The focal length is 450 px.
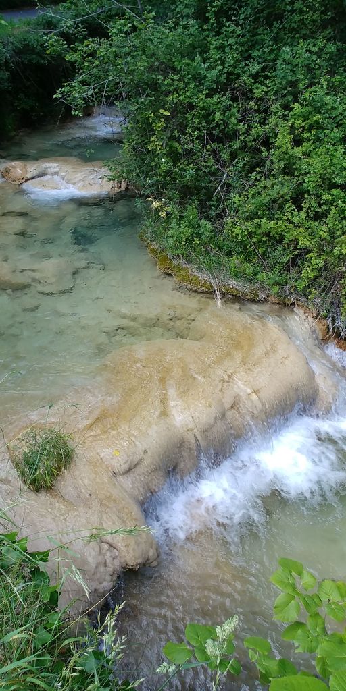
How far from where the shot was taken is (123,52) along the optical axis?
19.6ft

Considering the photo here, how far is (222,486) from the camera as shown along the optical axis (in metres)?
4.27

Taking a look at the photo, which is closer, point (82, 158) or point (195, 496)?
point (195, 496)

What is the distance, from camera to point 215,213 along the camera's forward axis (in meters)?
6.35

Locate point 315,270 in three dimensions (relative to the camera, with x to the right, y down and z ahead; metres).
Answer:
(1.75, -0.92, 5.48)

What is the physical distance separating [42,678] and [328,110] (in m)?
6.26

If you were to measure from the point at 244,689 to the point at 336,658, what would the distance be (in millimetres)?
1965

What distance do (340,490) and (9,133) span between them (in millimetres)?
12193

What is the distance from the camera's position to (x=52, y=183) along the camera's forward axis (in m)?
9.30

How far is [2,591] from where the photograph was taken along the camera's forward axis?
203 cm

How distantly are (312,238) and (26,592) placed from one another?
486 cm

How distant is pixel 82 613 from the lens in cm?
285

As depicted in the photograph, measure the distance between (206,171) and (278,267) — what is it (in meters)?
1.82

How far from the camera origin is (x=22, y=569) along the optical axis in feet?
7.04

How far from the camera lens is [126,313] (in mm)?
5691

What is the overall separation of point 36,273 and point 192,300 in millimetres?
2293

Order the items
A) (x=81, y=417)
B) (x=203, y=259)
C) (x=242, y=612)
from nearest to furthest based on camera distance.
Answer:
(x=242, y=612), (x=81, y=417), (x=203, y=259)

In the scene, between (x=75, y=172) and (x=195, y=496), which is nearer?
(x=195, y=496)

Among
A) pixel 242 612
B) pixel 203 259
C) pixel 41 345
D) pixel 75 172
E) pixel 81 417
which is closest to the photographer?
pixel 242 612

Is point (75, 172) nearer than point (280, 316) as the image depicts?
No

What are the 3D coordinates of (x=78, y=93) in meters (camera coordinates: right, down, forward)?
(-1.28, -3.40, 6.02)

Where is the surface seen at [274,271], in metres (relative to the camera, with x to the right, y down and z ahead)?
(1.30, -0.95, 5.73)

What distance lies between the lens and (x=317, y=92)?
554 cm
